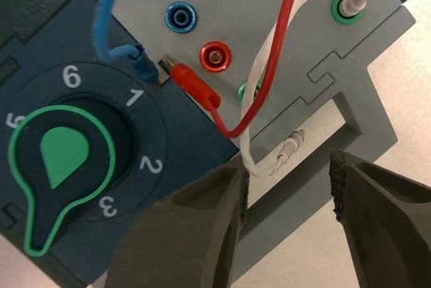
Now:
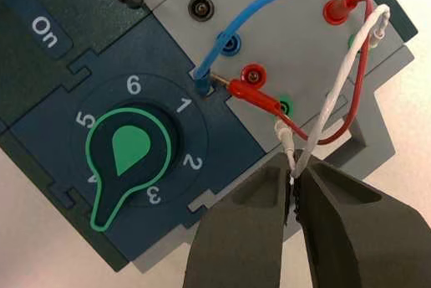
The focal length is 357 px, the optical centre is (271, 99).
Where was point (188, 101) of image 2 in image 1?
[139, 92]
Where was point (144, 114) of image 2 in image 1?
[77, 111]
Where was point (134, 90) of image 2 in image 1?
[72, 83]
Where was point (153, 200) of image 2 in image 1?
[108, 213]
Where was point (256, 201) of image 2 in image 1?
on the gripper
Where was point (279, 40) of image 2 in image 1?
[244, 9]
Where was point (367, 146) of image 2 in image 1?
[361, 134]
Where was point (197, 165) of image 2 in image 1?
[157, 168]
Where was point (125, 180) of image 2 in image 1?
[63, 192]
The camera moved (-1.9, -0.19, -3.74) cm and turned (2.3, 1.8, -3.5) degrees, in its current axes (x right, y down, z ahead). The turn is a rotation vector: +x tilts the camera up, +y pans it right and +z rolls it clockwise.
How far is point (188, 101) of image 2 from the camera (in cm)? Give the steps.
Match in image 1: (139, 92)
Lens distortion: small
Corrected for the turn = (139, 92) rotated by (-2.3, -1.8, 3.5) degrees = (126, 98)
Shift in x = 126 - 188 = -62 px
Pixels from centre = 126 - 271 = -145 px
Depth = (focal length × move right - pixels from centre × move ahead) / shift = (357 × (-1.9) - (-145) × (-3.74)) / (-62) = (-678.3 - 542.3) / (-62) = -1220.6 / (-62) = 19.7 cm
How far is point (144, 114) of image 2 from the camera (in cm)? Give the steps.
Match in image 1: (77, 111)
Lens distortion: small
Corrected for the turn = (77, 111) rotated by (-2.3, -1.8, 3.5) degrees = (61, 113)
Shift in x = 61 - 144 = -83 px
Pixels from centre = 61 - 271 = -210 px
Depth = (focal length × move right - pixels from centre × move ahead) / shift = (357 × (-1.9) - (-210) × (-3.74)) / (-83) = (-678.3 - 785.4) / (-83) = -1463.7 / (-83) = 17.6 cm
